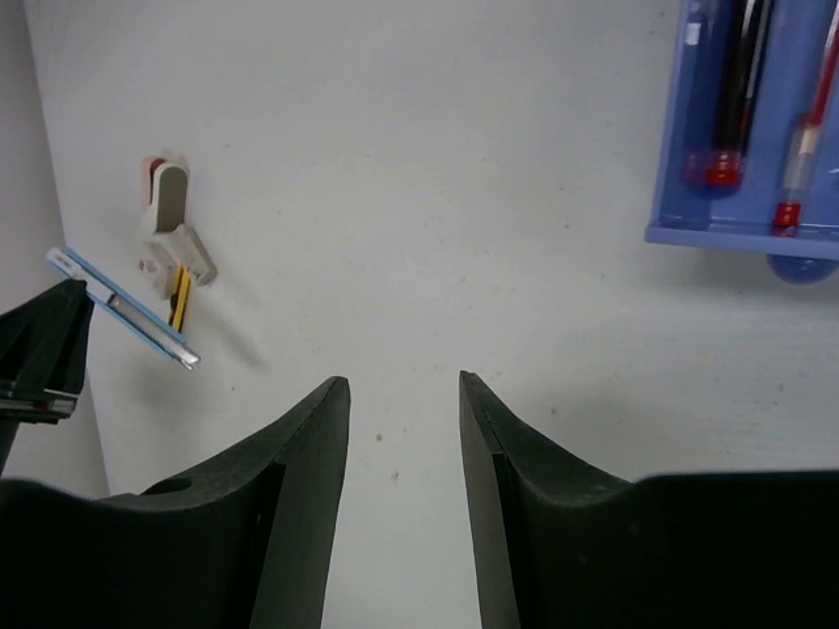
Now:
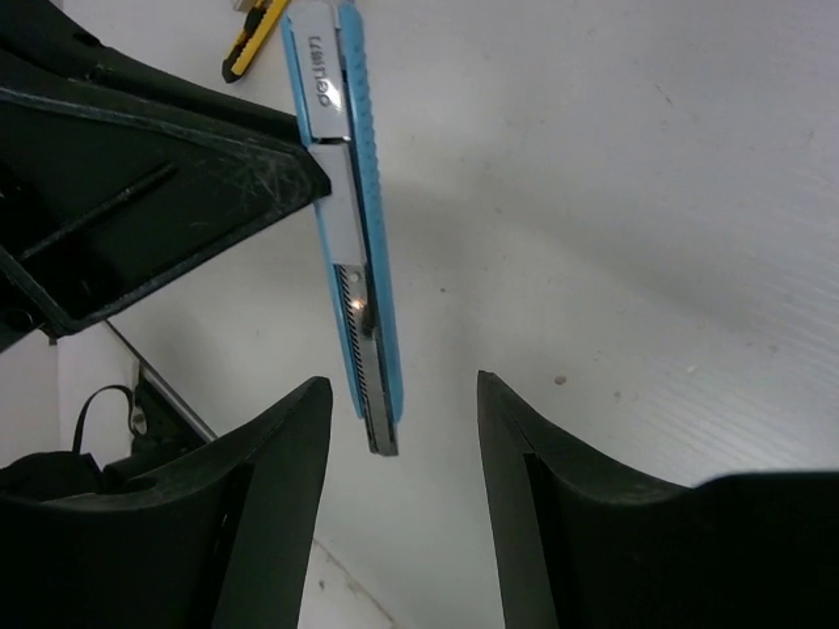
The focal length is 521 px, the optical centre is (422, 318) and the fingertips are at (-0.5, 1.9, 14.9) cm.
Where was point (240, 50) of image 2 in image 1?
[172, 318]
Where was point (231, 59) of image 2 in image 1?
[168, 326]
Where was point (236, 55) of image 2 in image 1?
[171, 321]
